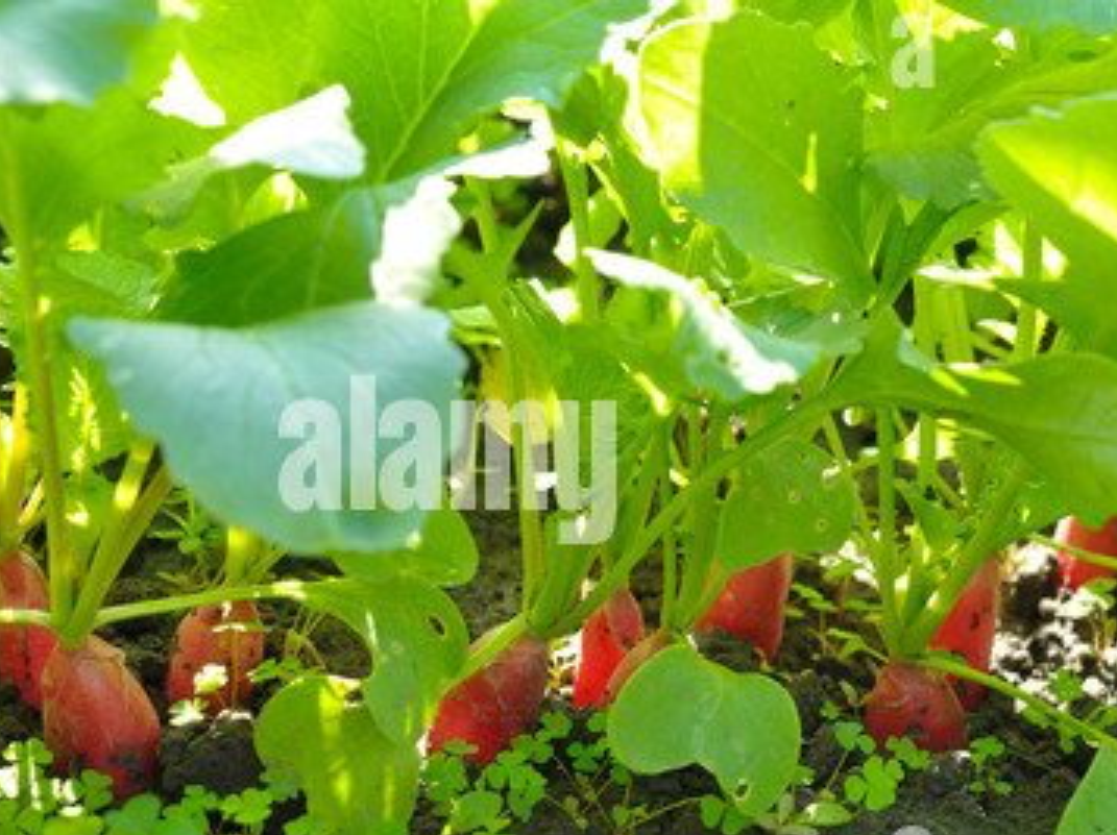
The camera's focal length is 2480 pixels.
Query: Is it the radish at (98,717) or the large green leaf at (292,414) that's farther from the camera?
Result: the radish
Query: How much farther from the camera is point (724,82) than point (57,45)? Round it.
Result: approx. 4 inches
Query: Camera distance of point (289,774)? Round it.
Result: approx. 26 inches
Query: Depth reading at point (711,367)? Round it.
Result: approx. 22 inches
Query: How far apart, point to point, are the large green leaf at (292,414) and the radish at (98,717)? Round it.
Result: approx. 7 inches
